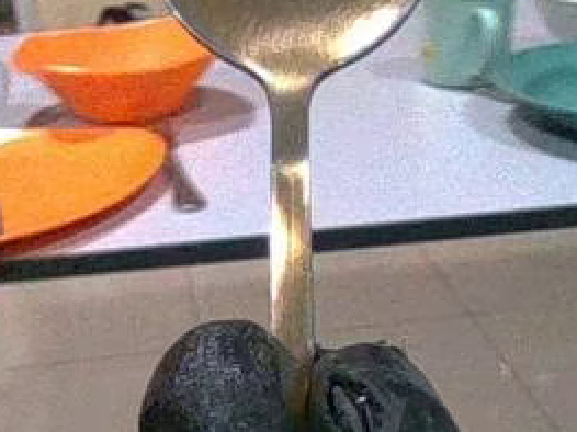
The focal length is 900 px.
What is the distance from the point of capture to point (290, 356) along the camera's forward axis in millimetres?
102

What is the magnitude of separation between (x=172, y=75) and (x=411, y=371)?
2.000 ft

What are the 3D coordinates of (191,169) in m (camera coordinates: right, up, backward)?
(-0.065, 0.030, -0.607)

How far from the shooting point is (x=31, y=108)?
734 mm

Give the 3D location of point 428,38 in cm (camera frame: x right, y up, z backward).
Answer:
(11.1, 14.0, -74.3)

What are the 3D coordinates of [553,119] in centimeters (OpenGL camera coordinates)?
(18.0, 6.4, -63.4)

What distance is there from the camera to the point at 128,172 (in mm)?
583

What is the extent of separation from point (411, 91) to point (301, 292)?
64.3 cm

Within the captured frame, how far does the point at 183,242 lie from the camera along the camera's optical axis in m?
0.508

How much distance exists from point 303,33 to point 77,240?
16.14 inches

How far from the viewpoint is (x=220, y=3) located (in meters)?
0.121

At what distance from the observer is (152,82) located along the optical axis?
2.198 feet

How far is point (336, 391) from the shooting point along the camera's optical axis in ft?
0.261

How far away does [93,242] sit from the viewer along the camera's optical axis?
0.510 m

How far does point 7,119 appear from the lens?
0.716 metres
